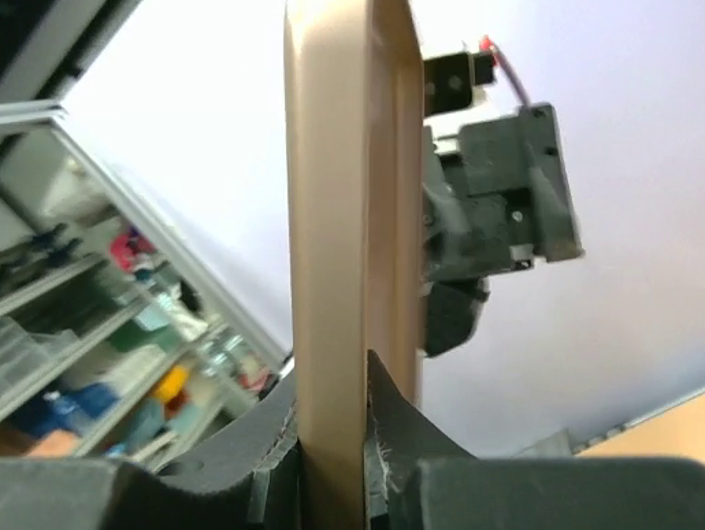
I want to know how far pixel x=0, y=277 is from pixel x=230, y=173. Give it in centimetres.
167.1
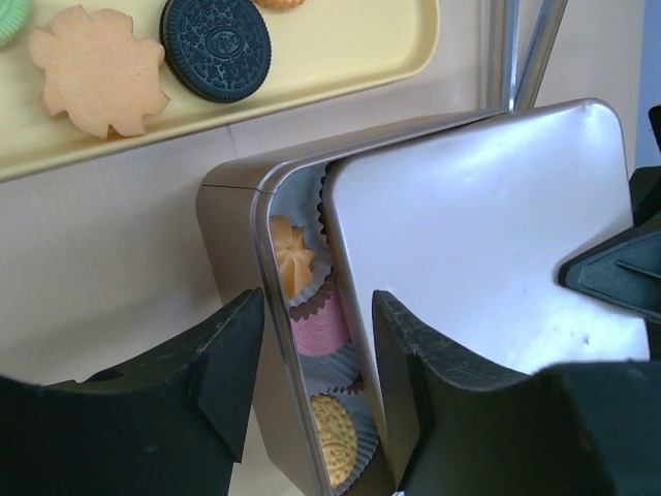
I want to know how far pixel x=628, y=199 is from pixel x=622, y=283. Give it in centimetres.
5.0
